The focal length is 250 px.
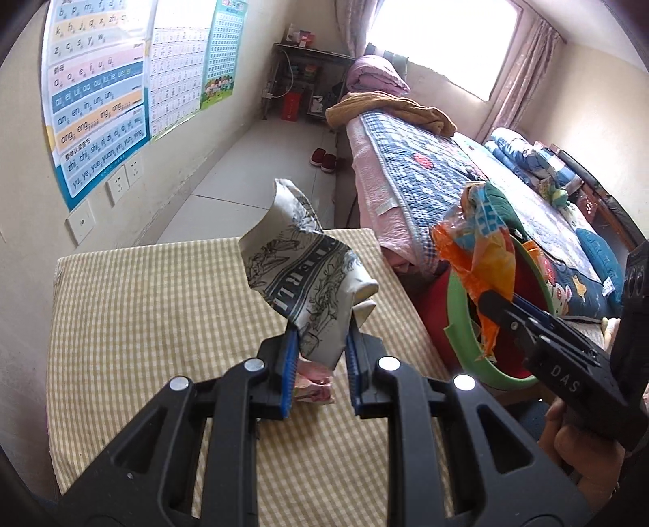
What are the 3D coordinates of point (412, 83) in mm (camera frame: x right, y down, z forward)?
(922, -1763, 2008)

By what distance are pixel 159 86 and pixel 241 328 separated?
2.718 feet

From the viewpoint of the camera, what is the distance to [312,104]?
201.9 centimetres

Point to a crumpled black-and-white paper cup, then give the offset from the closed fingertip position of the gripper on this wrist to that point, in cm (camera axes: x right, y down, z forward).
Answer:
[308,284], offset (-0.6, -2.2, -2.3)

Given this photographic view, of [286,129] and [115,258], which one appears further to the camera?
[286,129]

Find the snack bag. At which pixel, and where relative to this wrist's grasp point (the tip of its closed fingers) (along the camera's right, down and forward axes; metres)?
(483, 251), offset (0.111, -0.036, 0.017)

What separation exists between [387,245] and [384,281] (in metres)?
0.07

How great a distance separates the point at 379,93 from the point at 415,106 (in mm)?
217

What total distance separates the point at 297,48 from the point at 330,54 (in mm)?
290

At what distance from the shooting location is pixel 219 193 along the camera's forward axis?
1.14 meters

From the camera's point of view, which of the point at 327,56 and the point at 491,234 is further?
the point at 327,56

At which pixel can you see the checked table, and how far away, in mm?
(142,308), 249 mm

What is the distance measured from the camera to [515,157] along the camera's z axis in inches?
55.17

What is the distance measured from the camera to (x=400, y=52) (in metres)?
1.78

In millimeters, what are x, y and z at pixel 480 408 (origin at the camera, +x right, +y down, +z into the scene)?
(44, 43, 49)

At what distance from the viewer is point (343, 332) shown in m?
0.10

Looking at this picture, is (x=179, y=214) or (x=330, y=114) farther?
(x=330, y=114)

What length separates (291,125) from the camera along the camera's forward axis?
1986 millimetres

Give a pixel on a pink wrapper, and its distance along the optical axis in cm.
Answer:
(314, 387), 21.7 cm

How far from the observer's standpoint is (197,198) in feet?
3.53

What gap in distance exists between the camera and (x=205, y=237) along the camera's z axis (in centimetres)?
94.0

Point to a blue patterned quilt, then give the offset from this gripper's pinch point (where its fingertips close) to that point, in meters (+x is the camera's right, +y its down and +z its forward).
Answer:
(426, 162), offset (0.332, -0.328, 0.583)
